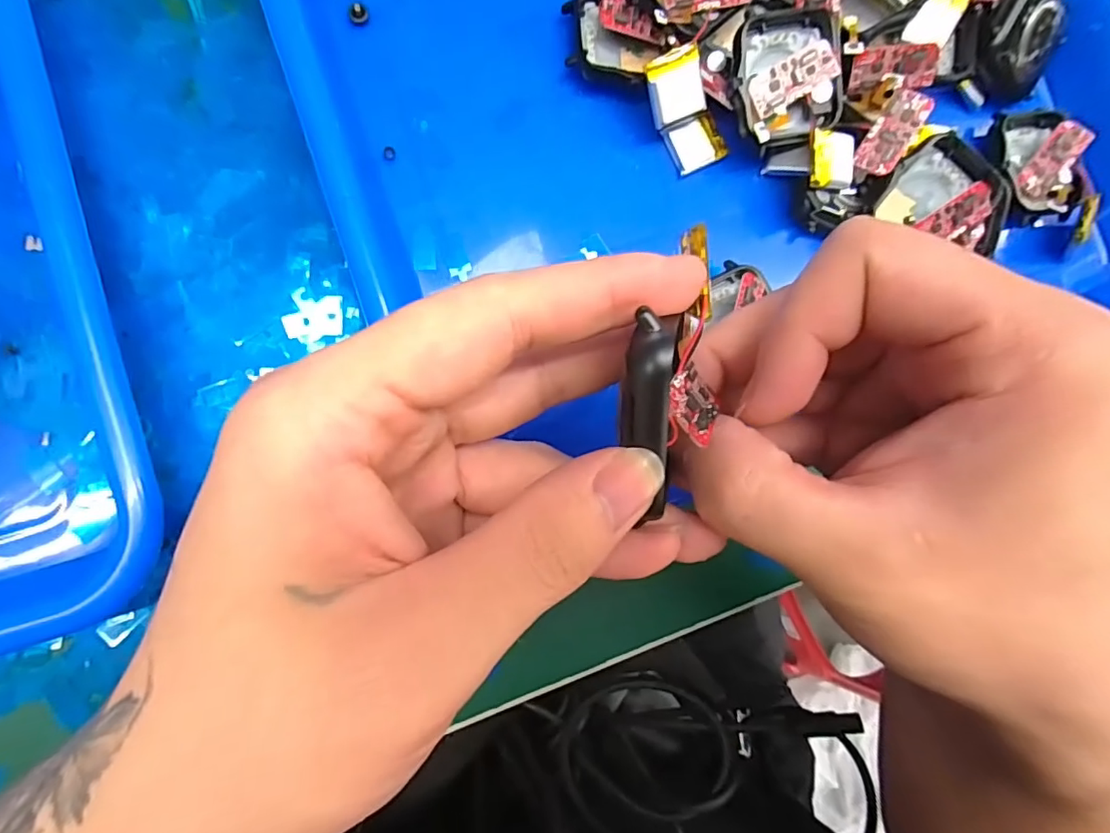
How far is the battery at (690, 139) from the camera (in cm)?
21.0
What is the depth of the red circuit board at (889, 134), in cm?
20.2
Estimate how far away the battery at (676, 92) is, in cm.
19.3
